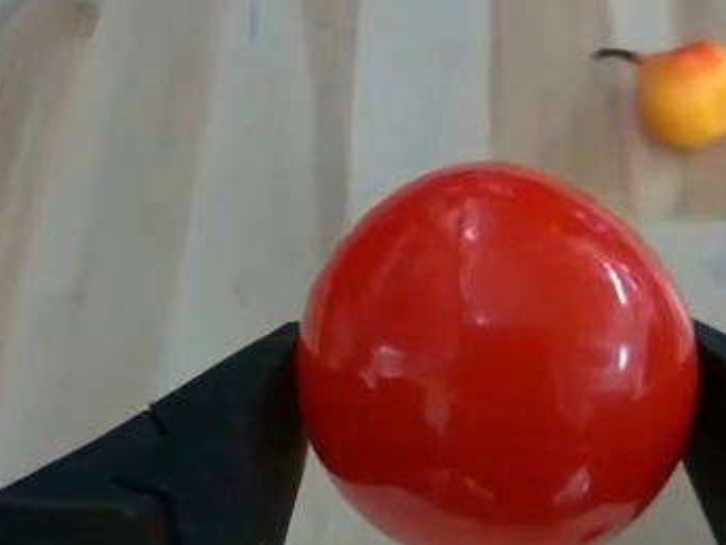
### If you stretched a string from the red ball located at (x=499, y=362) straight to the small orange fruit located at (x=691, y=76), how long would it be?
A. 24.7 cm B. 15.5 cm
B

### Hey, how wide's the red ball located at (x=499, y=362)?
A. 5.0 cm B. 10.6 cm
A

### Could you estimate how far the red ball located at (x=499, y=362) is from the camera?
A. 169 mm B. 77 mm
B

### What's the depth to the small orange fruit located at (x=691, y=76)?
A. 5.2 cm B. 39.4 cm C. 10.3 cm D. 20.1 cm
D

